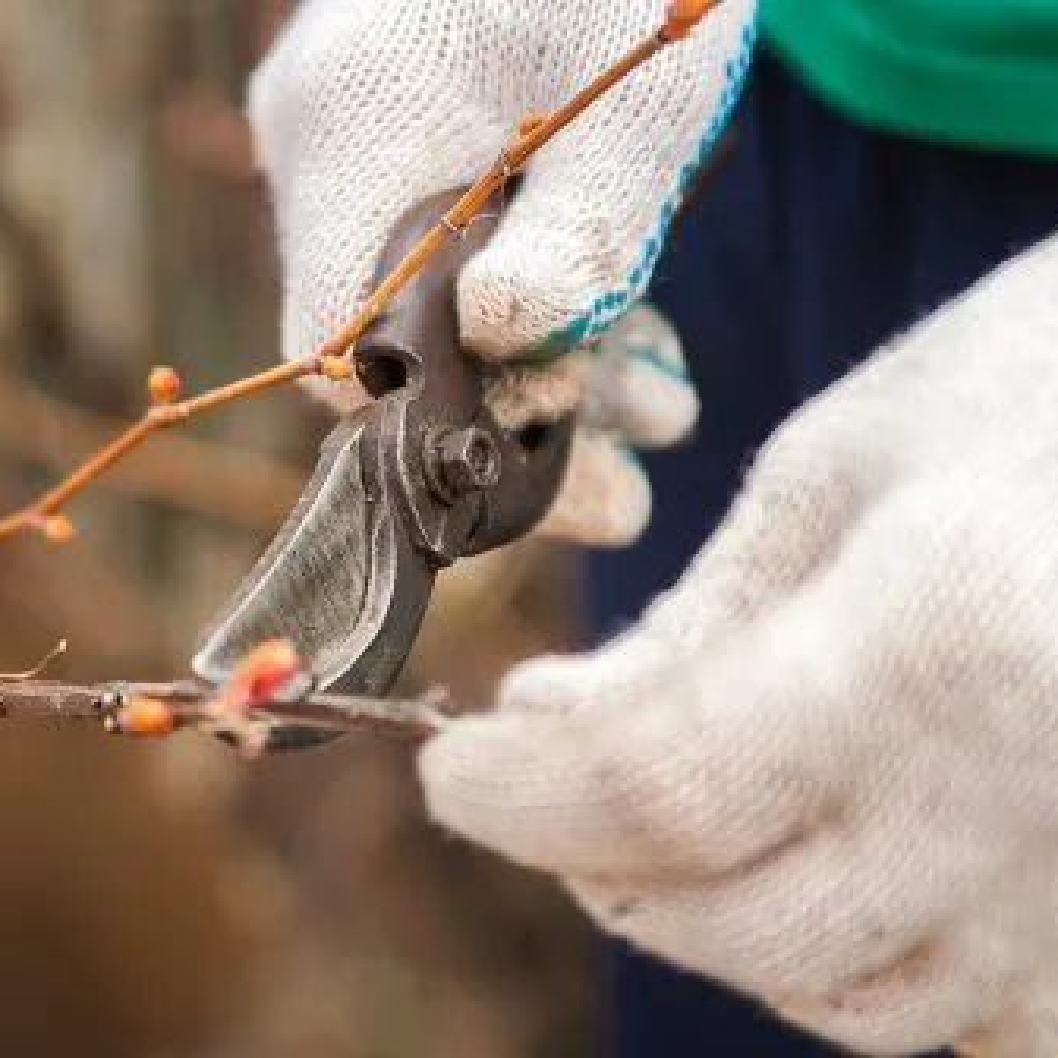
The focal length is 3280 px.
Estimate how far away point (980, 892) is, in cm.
58.7
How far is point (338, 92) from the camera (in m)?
0.636
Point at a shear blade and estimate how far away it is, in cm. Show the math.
Pixel: (332, 577)
Edges: (300, 653), (382, 410)
Size in the image = √((382 - 300)² + (653 - 410)²) = 256 px
Real size ≈ 4.4 cm
Distance = focal length · real size / size in the image = 3280 · 4.4 / 256 = 56.4 cm
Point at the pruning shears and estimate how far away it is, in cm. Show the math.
Pixel: (395, 495)
Edges: (275, 747), (489, 218)
Size in the image = √((489 - 275)² + (747 - 218)²) = 571 px
Real size ≈ 10.0 cm
Distance = focal length · real size / size in the image = 3280 · 10.0 / 571 = 57.4 cm
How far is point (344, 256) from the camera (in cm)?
61.7
